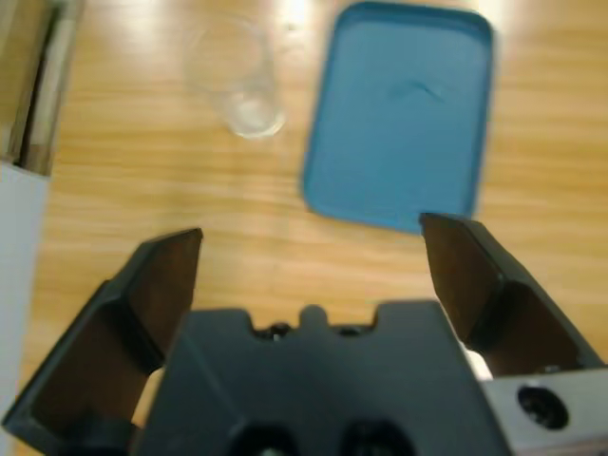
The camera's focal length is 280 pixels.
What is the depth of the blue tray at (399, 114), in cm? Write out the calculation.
Actual size: about 17.3 cm
Edge pixels: (318, 103), (486, 129)
Apparent size = sqrt((486 - 318)^2 + (129 - 103)^2) = 170 px
Depth = focal length * actual size / apparent size = 280 * 17.3 / 170 = 28.5 cm
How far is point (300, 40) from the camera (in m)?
0.315
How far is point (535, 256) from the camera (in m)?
0.263
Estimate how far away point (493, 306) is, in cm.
7.6
